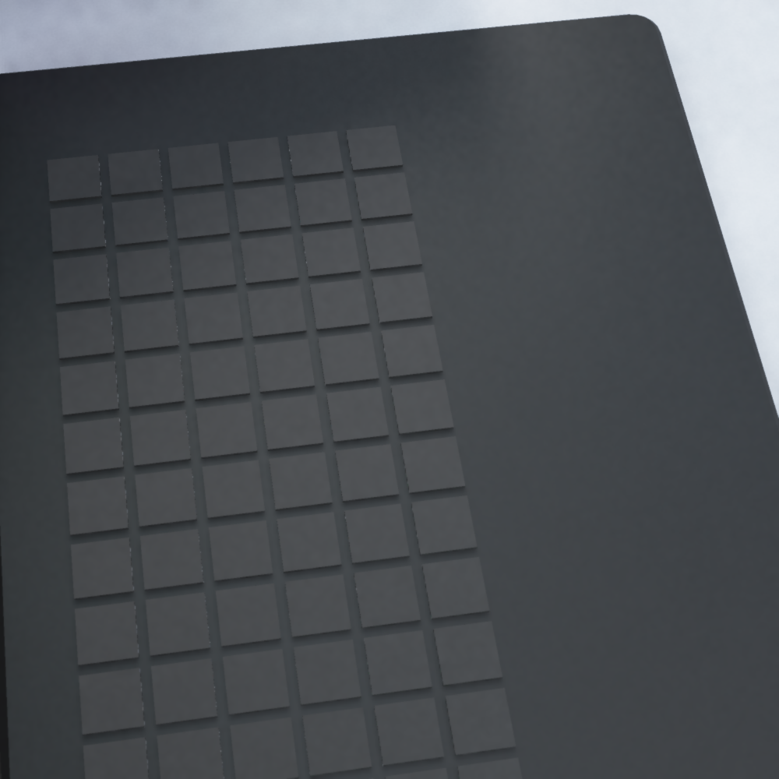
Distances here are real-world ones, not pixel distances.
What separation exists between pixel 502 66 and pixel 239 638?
0.22 meters

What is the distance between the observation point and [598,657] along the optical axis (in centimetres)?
43.3

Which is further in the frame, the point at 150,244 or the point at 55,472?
the point at 150,244

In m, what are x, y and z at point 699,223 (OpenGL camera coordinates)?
(0.097, 0.052, -0.504)

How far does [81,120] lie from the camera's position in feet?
1.69

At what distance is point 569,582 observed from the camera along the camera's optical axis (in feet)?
1.46

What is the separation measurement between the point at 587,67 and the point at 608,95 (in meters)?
0.01

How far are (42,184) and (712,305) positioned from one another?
0.21 m

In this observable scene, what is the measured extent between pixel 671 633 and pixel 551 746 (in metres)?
0.05

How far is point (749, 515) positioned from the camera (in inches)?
17.92

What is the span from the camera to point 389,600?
0.44 metres

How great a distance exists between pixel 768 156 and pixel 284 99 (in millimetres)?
161

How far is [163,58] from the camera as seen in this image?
0.53 m

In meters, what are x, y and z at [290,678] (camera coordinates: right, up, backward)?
(-0.026, -0.077, -0.427)

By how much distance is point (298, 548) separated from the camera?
0.45m

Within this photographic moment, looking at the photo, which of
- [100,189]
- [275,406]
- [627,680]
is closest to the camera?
[627,680]

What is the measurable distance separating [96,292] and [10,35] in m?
0.12

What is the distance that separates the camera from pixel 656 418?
470 mm

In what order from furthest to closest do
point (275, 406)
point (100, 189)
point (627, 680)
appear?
point (100, 189)
point (275, 406)
point (627, 680)

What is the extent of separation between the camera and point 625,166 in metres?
0.51

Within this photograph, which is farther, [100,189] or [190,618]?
[100,189]

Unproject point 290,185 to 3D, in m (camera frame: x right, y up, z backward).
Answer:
(-0.031, 0.064, -0.506)
